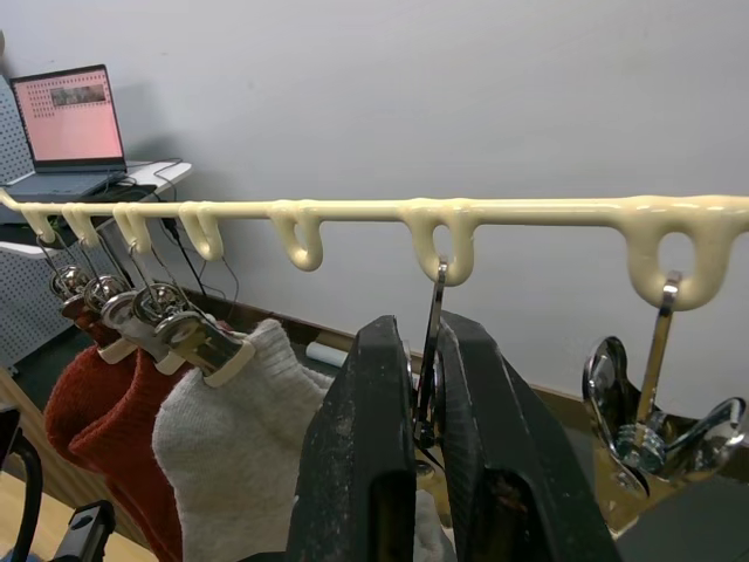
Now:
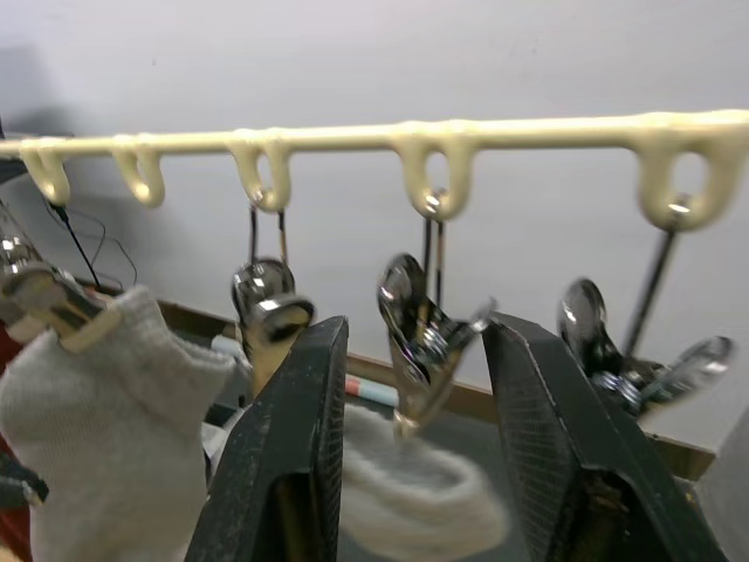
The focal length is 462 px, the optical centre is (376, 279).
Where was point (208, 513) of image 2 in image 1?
on the gripper
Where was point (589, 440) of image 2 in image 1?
on the gripper
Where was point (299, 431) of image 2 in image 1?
on the gripper
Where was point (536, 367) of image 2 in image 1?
on the gripper
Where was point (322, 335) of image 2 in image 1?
on the gripper
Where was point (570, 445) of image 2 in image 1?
on the gripper
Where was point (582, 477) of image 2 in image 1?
on the gripper
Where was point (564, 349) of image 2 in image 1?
on the gripper
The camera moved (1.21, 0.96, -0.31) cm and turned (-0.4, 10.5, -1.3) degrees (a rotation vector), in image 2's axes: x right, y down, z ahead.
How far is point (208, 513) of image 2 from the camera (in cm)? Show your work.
Match in image 1: it moves with the camera, so can't triangulate
Depth ≈ 5.9 cm
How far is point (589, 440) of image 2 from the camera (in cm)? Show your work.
Match in image 1: it moves with the camera, so can't triangulate
Depth ≈ 6.3 cm
